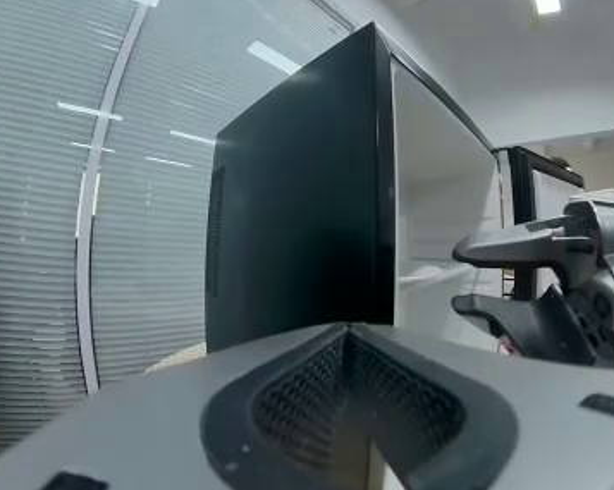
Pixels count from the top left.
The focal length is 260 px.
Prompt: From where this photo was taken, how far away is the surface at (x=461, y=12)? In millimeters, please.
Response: It's roughly 1780 millimeters from the lens.

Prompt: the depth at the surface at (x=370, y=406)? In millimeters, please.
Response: Roughly 97 millimeters from the viewpoint.

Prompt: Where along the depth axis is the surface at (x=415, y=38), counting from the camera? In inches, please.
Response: It's about 73.2 inches away.

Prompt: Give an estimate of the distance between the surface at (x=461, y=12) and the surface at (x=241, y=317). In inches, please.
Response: roughly 132.2 inches

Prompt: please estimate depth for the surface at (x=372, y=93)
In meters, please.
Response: Estimated at 0.157 meters.

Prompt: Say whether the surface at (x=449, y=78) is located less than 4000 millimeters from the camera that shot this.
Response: yes

